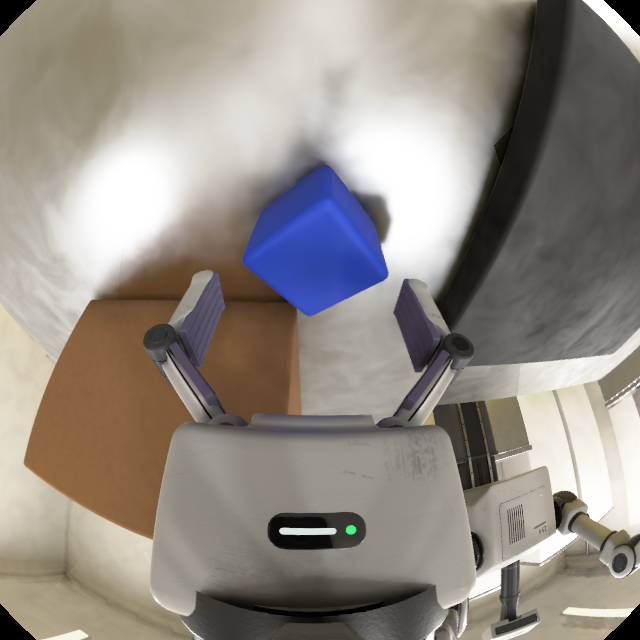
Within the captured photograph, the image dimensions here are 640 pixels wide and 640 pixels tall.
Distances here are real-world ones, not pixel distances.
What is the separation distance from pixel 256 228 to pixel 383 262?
63 millimetres

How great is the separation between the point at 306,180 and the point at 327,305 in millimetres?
64

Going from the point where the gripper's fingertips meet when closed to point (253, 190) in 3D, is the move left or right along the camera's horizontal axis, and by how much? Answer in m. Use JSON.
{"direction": "left", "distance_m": 0.032}

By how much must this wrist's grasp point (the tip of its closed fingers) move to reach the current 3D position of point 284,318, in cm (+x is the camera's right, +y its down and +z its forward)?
(-2.1, 1.4, 5.0)

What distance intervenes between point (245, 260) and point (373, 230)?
68 mm

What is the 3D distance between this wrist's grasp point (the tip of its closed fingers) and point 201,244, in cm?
8.5

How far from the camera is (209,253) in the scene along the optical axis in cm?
16.1

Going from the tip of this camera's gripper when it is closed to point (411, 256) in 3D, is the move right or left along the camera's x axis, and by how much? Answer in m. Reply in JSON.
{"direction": "right", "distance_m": 0.066}

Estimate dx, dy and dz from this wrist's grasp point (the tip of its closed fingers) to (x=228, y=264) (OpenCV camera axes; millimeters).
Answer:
(-59, -23, 34)

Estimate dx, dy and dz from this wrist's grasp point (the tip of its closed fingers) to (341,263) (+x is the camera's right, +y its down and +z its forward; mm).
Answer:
(14, -8, -28)

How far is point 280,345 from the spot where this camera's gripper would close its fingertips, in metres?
0.053

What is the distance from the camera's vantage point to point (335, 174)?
0.114 metres

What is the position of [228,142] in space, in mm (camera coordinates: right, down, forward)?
(-47, -91, 105)

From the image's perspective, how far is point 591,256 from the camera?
0.108 meters

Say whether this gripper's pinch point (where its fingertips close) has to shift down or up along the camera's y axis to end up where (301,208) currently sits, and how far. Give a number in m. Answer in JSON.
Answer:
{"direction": "up", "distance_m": 0.028}

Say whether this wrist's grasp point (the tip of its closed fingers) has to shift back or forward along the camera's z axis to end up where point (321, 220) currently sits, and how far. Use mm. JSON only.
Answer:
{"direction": "back", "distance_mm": 44}

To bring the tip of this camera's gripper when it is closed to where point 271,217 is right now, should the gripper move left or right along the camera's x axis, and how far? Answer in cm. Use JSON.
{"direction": "left", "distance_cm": 1.8}

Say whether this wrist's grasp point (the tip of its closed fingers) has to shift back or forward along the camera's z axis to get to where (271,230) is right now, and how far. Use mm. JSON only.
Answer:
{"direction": "back", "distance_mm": 34}

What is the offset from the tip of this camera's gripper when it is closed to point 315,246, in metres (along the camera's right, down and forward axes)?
(0.003, -0.014, -0.035)

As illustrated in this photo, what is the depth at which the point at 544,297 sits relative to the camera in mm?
144
